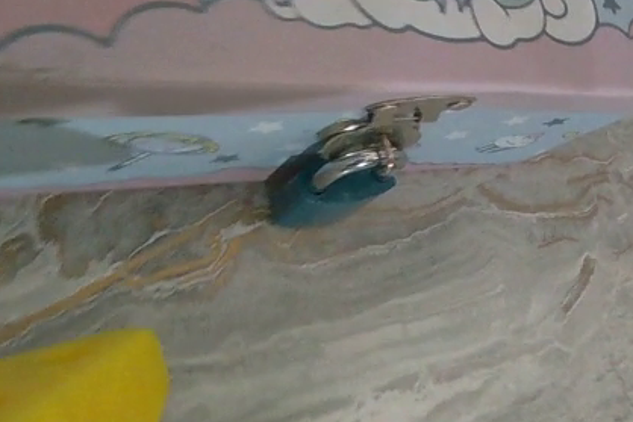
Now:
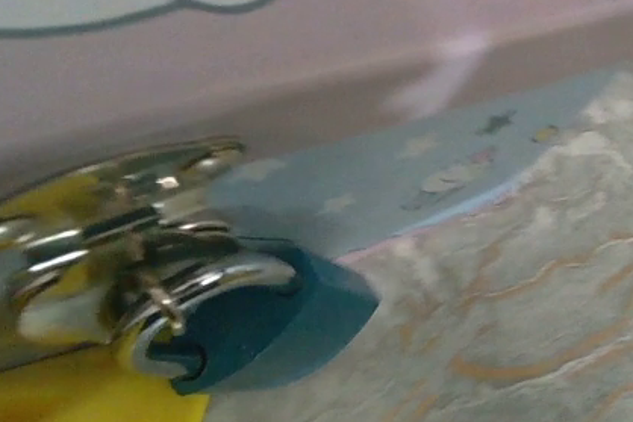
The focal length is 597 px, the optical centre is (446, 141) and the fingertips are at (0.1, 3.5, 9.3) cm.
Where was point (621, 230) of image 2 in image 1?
[590, 153]
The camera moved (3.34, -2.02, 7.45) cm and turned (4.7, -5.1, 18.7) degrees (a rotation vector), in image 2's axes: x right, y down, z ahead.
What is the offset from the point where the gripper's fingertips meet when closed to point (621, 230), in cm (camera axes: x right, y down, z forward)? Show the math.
Same point in image 1: (590, 153)
Lens distortion: small
Corrected for the turn = (590, 153) rotated by (-4.7, 5.1, -18.7) degrees = (651, 145)
Parallax in y = 145 − 230 = -85 px
Pixels from centre = 145 − 141 = 4 px
Depth = (focal length × move down − pixels from centre × move ahead) ÷ parallax = (597 × (-2.02) − 4 × 7.45) ÷ (-85) = (-1205.94 − 29.8) ÷ (-85) = -1235.74 ÷ (-85) = 14.5 cm
Right of the camera = (x − centre x) × depth ÷ focal length = (621 − 446) × 14.5 ÷ 597 = 4.3 cm
Down from the camera = (y − centre y) × depth ÷ focal length = (230 − 141) × 14.5 ÷ 597 = 2.2 cm
From the fingertips = (right, down, depth) − fingertips = (4.3, 2.2, 14.5) − (0.1, 3.5, 9.3) = (4.2, -1.3, 5.2) cm
Would closing now pinch that exact spot? no
